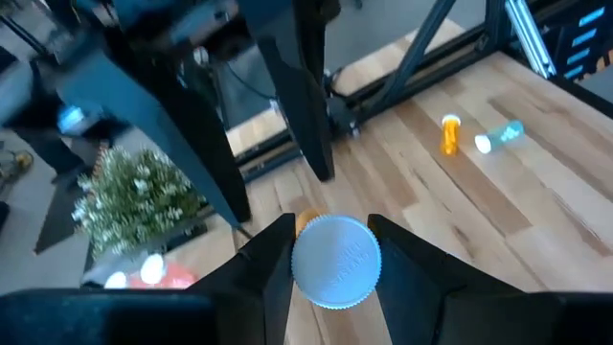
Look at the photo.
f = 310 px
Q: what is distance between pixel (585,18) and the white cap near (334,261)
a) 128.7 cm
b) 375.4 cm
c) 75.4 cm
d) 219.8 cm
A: c
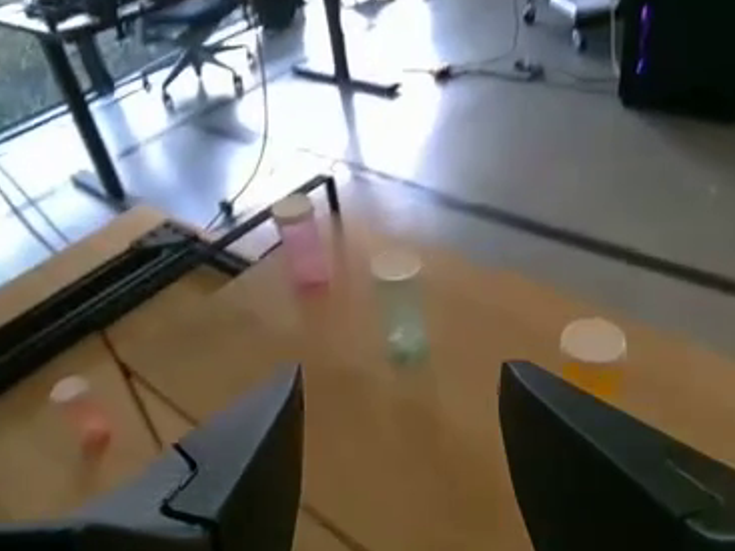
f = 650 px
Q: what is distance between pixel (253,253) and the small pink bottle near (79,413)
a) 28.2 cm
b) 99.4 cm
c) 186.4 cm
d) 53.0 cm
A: a
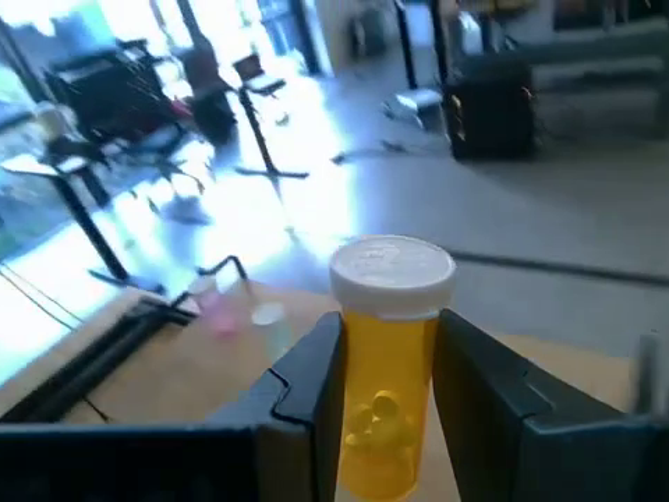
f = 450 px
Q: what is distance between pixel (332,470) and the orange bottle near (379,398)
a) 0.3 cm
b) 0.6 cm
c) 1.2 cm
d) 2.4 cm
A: d
